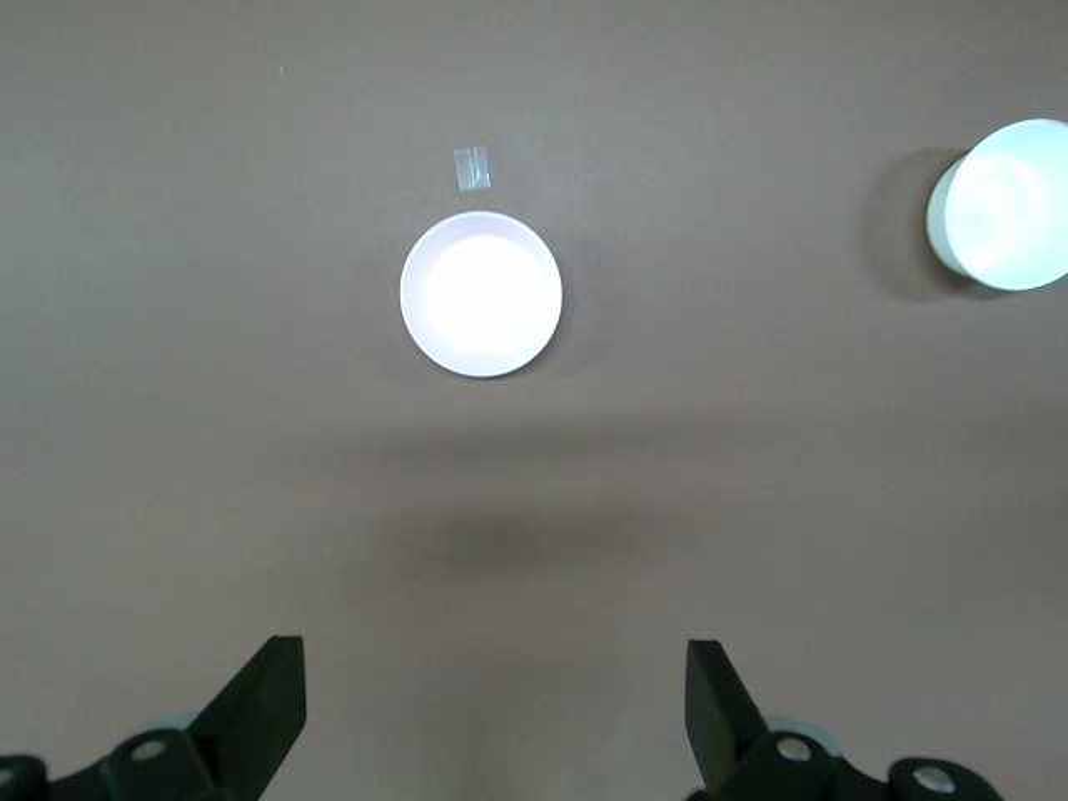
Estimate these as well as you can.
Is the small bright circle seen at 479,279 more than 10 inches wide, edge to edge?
No.
